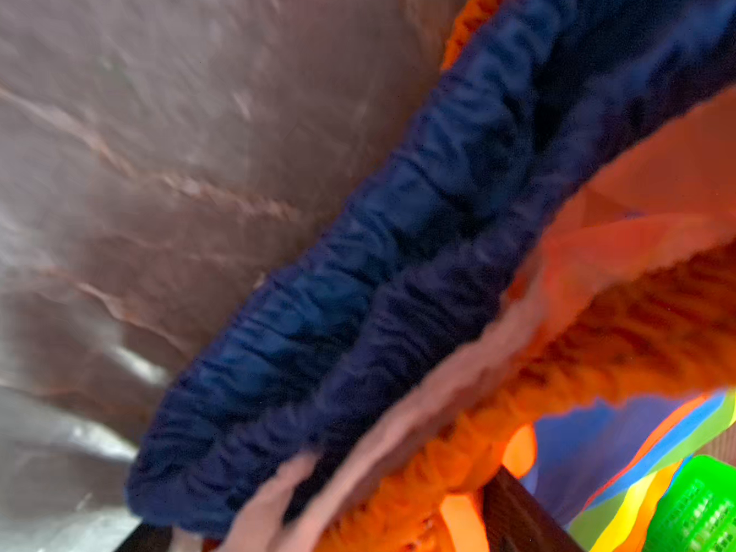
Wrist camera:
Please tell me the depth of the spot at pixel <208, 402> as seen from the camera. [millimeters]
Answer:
68 millimeters
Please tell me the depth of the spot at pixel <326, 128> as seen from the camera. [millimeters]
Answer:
75 millimeters
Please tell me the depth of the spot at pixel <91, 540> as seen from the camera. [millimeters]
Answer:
83 millimeters
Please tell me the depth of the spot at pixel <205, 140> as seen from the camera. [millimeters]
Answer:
64 millimeters
